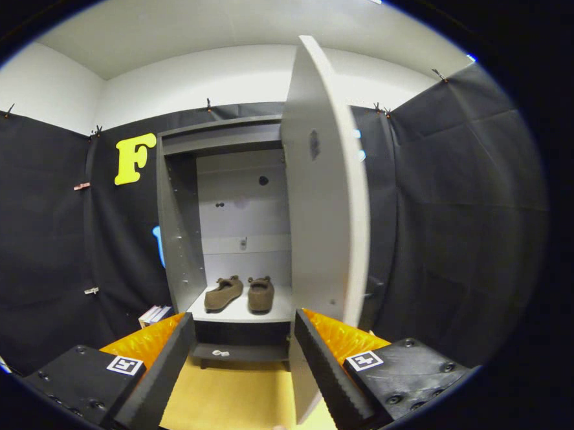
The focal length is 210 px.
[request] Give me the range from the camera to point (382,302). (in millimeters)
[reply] approximately 1065mm
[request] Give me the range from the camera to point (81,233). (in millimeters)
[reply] approximately 730mm
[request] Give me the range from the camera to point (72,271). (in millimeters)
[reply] approximately 612mm
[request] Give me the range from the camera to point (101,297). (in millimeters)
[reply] approximately 759mm
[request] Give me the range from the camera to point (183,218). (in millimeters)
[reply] approximately 609mm
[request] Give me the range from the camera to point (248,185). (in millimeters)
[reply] approximately 780mm
